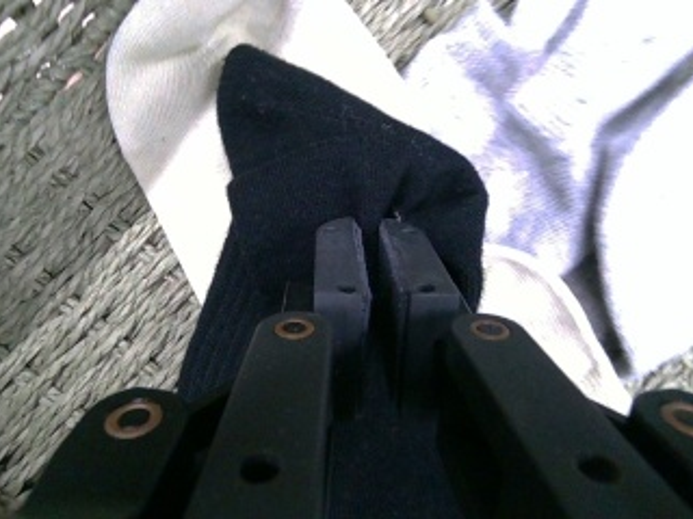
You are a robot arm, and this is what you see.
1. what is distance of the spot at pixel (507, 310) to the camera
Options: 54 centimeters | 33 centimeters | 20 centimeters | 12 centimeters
12 centimeters
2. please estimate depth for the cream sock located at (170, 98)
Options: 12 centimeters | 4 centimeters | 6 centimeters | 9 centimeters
12 centimeters
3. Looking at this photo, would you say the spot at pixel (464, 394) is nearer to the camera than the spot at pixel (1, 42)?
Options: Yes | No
Yes
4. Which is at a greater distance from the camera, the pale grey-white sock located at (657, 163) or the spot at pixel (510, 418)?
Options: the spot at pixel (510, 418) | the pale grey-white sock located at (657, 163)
the pale grey-white sock located at (657, 163)
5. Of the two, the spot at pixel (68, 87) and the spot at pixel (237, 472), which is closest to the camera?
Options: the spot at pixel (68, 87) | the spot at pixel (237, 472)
the spot at pixel (237, 472)
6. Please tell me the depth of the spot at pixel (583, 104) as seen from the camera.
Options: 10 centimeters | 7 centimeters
10 centimeters
